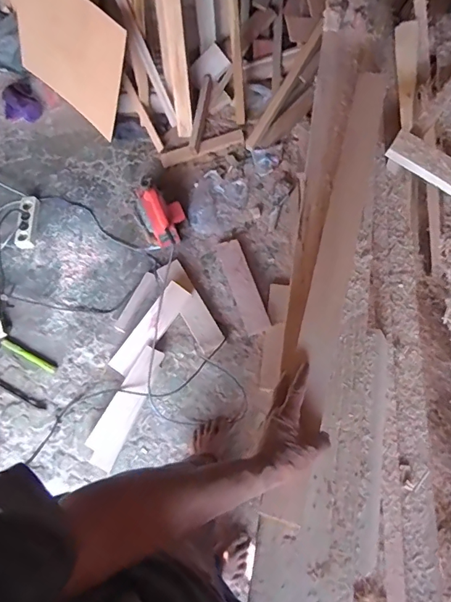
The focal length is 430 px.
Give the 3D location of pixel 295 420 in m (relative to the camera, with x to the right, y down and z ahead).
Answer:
(0.096, 0.162, 0.594)

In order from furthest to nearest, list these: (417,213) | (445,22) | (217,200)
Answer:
(217,200), (417,213), (445,22)

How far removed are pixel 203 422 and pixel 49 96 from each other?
152.7 cm

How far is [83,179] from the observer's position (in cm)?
175.2

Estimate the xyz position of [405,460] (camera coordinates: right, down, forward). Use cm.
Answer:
(31.1, 27.6, 74.5)

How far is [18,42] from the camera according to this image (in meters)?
1.89

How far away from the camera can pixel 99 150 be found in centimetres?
178.5

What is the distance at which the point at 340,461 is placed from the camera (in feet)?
2.15

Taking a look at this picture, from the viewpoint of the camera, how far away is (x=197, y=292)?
4.883ft

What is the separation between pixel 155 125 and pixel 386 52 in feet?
3.26

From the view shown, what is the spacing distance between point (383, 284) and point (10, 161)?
160.6cm

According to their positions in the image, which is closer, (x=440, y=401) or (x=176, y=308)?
(x=440, y=401)

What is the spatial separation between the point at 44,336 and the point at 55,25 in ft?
4.05

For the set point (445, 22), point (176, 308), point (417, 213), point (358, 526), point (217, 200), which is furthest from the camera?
point (217, 200)

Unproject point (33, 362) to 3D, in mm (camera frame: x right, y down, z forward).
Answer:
(-642, 205, 1488)

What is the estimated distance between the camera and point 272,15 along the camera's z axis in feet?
5.71

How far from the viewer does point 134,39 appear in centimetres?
169.4

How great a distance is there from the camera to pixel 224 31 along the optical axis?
175.8 centimetres

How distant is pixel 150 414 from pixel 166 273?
468 millimetres

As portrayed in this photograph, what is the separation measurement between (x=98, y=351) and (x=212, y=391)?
408 mm

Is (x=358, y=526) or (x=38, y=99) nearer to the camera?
(x=358, y=526)

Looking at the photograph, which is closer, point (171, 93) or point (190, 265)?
point (190, 265)

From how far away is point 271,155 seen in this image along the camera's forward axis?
167.5 centimetres
